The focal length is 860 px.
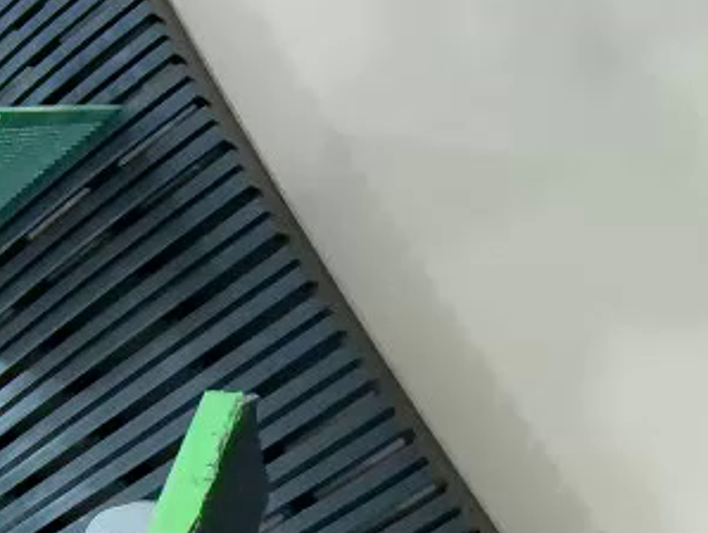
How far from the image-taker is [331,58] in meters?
0.261

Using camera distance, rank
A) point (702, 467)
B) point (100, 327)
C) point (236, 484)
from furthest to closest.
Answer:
point (100, 327)
point (702, 467)
point (236, 484)

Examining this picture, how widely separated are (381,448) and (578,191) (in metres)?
0.092

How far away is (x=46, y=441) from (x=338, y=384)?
0.101 m

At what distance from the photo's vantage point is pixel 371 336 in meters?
0.256

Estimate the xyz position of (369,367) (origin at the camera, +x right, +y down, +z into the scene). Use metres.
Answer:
(0.004, 0.028, 0.238)

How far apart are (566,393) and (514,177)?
0.065 m

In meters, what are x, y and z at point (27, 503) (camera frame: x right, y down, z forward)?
(-0.108, 0.078, 0.262)

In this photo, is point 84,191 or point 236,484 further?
point 84,191

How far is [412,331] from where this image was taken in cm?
25.3

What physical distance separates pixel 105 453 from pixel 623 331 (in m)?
0.158

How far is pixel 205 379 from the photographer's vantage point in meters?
0.245

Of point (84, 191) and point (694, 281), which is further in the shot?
point (84, 191)

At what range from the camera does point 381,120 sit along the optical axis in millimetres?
256

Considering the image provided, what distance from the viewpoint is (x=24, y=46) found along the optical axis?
266 millimetres

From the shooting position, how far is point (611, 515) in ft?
0.777

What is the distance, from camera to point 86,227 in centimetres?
25.7

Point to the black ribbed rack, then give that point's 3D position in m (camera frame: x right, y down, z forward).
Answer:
(108, 296), at (-0.075, 0.010, 0.256)
